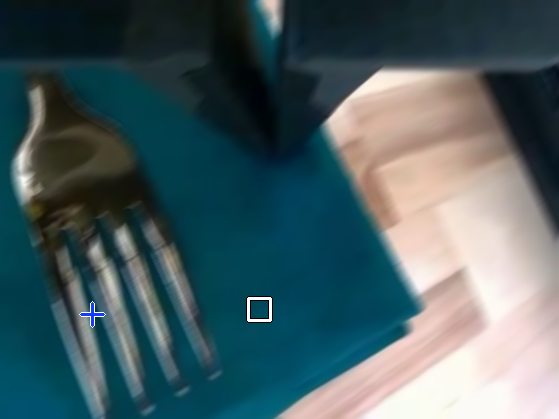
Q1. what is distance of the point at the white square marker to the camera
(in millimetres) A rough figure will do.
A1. 100 mm

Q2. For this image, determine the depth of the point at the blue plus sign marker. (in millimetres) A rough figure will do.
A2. 91 mm

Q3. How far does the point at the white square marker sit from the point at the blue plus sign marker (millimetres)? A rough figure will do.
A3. 40 mm

